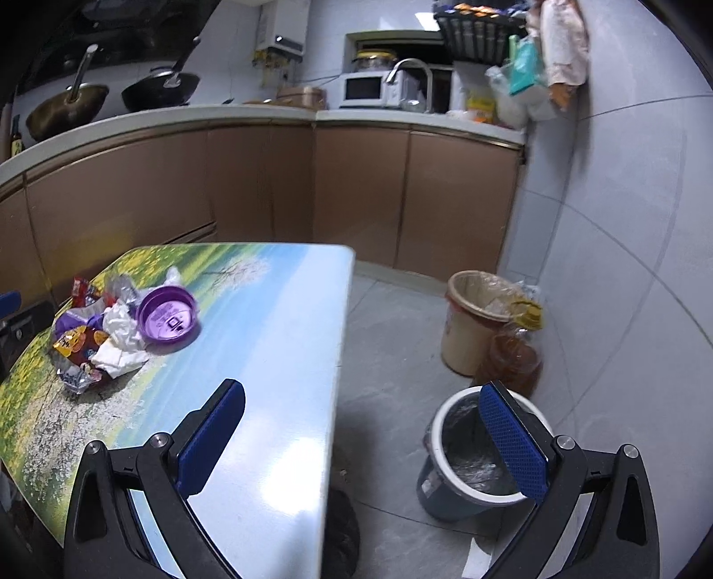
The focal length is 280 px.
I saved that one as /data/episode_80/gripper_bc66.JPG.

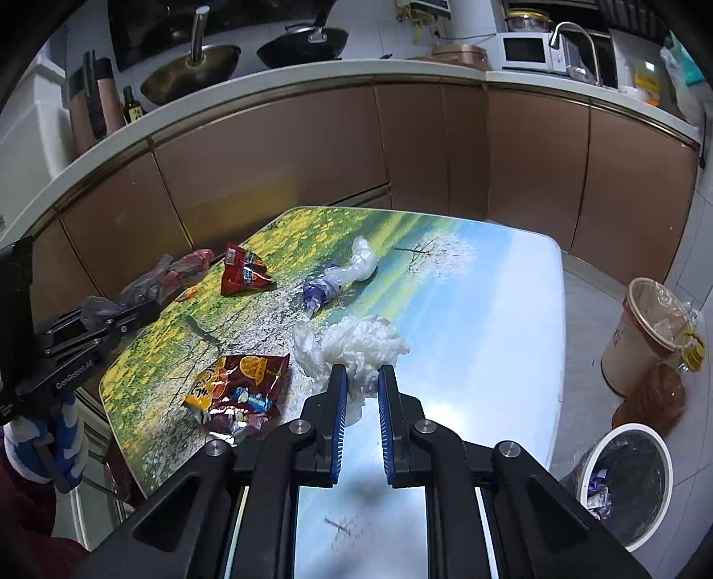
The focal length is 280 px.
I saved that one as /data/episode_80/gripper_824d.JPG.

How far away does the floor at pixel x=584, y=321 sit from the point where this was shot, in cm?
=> That's 75.4 cm.
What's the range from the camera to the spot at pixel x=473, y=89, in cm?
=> 75.2 cm, roughly.
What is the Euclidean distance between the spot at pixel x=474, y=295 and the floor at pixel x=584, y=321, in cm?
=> I get 80.8 cm.
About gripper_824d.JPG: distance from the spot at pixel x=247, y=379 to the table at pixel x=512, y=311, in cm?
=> ~28.6 cm
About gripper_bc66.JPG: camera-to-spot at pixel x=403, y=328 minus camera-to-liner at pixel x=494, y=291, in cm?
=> Close to 20.5 cm.
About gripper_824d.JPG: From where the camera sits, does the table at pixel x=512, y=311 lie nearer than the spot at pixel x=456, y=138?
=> Yes.
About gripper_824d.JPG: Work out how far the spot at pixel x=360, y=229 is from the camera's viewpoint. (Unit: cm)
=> Depth: 47.7 cm.
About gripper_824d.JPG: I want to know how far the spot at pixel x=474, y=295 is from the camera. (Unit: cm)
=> Roughly 30.9 cm from the viewpoint.
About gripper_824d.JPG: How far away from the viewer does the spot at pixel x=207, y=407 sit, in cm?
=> 20.3 cm.
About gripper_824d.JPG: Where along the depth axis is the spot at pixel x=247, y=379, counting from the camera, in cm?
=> 23.2 cm from the camera.
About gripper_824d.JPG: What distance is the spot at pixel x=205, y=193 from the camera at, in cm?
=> 48.4 cm.
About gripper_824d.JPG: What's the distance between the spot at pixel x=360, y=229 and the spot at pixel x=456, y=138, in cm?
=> I'd say 68.4 cm.
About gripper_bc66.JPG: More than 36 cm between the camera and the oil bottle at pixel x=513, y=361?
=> Yes.
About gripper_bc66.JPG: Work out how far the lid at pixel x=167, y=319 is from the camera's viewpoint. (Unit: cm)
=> 28.7 cm from the camera.
